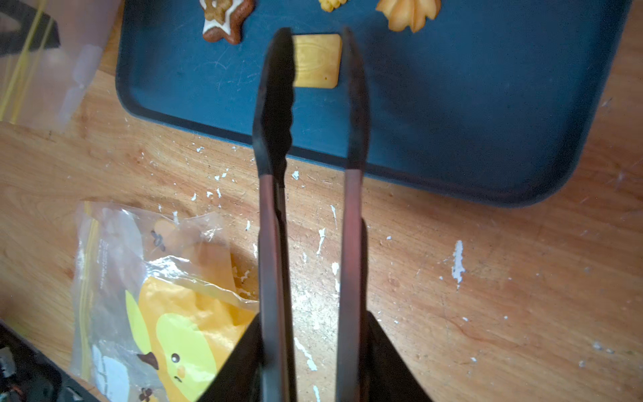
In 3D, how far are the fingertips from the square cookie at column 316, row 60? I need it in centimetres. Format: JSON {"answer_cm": 17.1}
